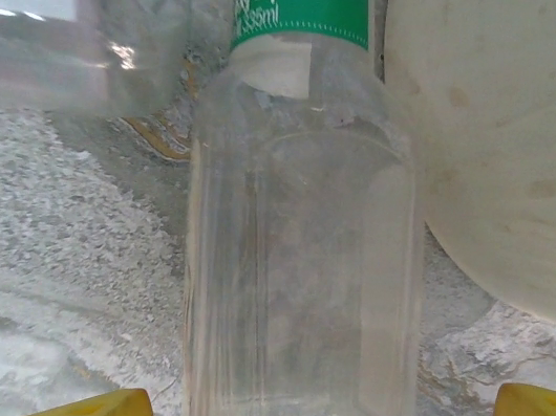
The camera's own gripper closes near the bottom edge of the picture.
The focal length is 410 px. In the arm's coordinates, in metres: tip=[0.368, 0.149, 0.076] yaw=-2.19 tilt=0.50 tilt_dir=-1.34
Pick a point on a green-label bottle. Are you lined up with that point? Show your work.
Green-label bottle: pixel (303, 314)
Spot straight below the gripper: (269, 339)
Offset right in the image ≈ 0.012 m
Offset up in the image ≈ 0.009 m
Image right, in the arm's axes = (cos(yaw), sin(yaw)) = (cos(-2.19), sin(-2.19)) = (-0.580, -0.814)
Image up, in the arm's axes = (-sin(yaw), cos(yaw)) = (0.814, -0.580)
Move = offset right · image right + offset up · image up = 0.012 · (-0.580, -0.814) + 0.009 · (0.814, -0.580) = (0.000, -0.015) m
Target = tip + move = (0.368, 0.149) + (0.000, -0.015) = (0.368, 0.134) m
Distance to move = √(0.000² + (-0.015)²) = 0.015 m
Lined up (within 0.02 m)? 0.015 < 0.02, so yes
